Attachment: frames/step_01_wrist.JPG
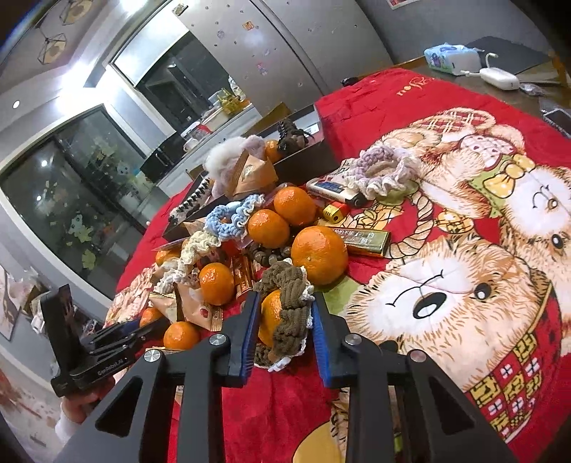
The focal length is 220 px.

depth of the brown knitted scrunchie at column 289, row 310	0.108 m
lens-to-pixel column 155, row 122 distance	1.811 m
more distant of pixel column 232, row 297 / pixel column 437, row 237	pixel column 232, row 297
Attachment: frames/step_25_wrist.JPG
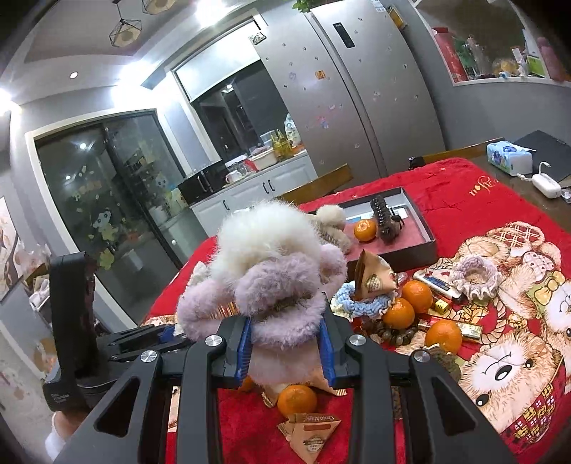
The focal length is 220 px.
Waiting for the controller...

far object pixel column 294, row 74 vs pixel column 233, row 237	pixel column 294, row 74
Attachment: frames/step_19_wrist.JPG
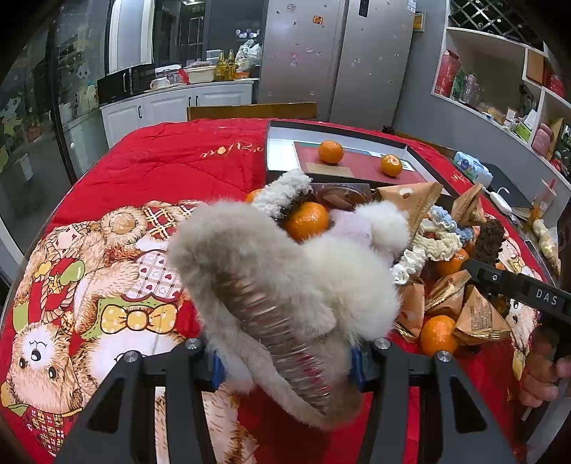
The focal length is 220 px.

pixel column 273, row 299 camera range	0.064 m
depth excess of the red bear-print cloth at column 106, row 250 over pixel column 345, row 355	0.102 m
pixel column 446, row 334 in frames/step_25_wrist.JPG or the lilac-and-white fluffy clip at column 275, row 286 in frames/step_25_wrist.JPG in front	the lilac-and-white fluffy clip at column 275, row 286 in frames/step_25_wrist.JPG
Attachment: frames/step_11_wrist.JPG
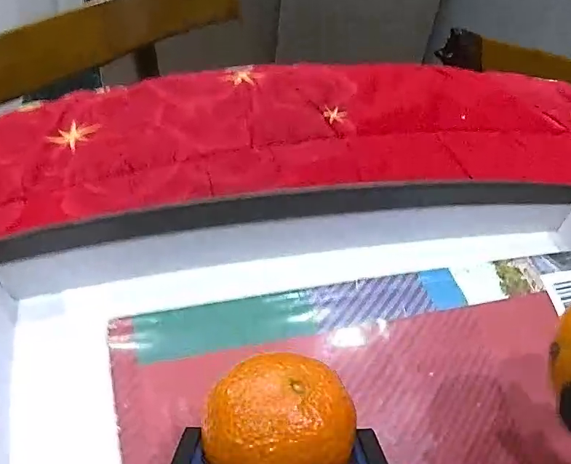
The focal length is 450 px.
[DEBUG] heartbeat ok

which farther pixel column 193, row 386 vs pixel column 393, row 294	pixel column 393, row 294
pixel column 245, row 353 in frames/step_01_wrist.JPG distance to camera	0.073 m
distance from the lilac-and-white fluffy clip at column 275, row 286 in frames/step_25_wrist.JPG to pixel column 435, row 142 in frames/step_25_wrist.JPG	1.496 m
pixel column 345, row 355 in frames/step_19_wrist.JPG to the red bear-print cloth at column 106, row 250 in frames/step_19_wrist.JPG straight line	0.238 m
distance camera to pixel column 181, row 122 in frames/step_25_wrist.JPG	2.020 m
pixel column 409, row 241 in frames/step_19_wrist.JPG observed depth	0.161 m
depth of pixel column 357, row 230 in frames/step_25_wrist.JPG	0.365 m
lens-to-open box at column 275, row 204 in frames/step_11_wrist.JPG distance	0.182 m
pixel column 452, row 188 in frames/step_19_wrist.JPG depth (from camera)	0.291 m
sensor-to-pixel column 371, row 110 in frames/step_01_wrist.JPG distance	0.295 m
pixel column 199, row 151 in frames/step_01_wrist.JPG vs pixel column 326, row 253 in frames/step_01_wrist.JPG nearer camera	pixel column 326, row 253 in frames/step_01_wrist.JPG
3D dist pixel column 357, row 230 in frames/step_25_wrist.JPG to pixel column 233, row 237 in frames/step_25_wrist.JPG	0.308 m
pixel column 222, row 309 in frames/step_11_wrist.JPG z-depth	0.176 m
